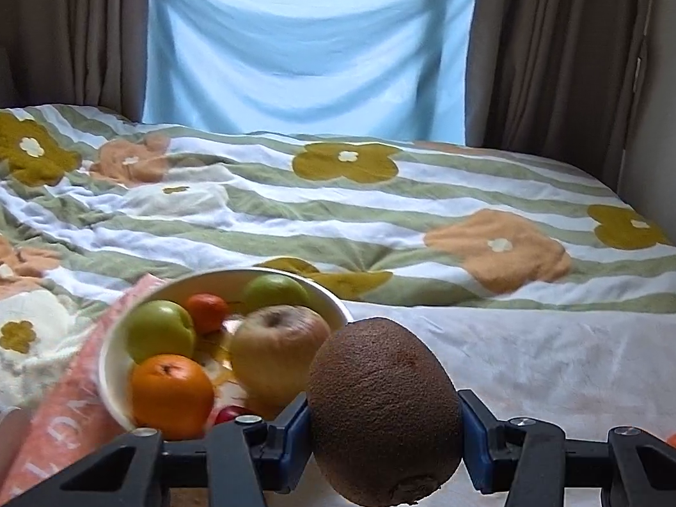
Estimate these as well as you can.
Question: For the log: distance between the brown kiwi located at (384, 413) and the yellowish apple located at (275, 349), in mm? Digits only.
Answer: 189

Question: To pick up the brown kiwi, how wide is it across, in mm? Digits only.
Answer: 43

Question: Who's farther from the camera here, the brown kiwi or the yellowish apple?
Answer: yellowish apple

